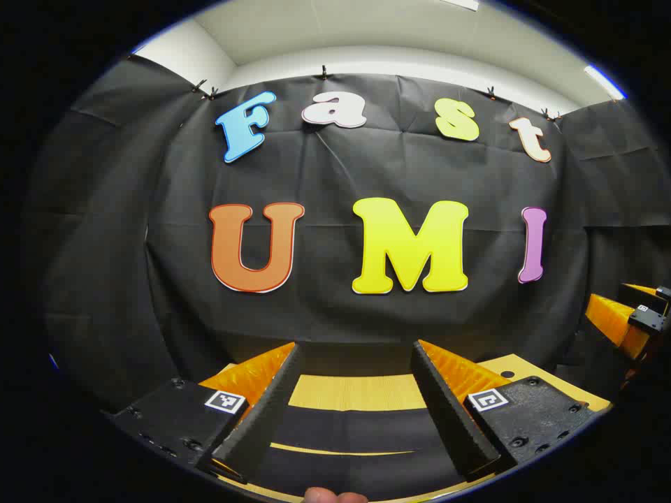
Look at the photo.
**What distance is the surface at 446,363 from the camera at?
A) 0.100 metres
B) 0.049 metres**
A)

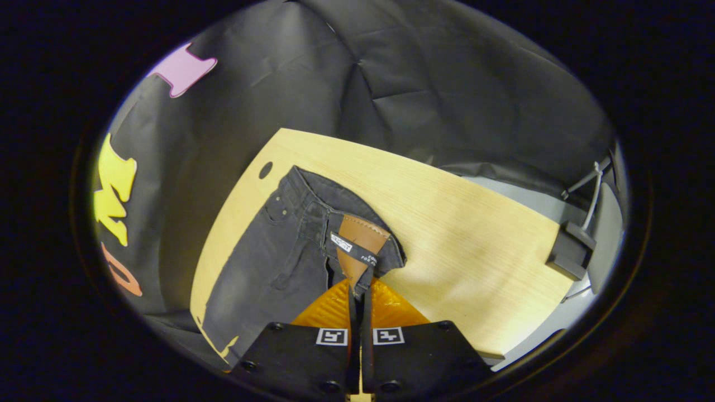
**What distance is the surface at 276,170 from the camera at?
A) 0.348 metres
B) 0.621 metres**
A)

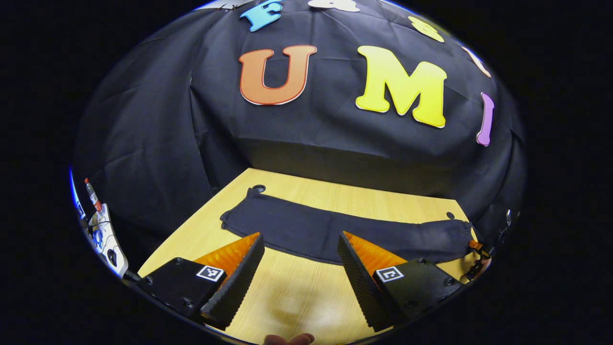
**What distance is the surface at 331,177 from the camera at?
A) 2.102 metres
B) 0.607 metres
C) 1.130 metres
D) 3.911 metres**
B)

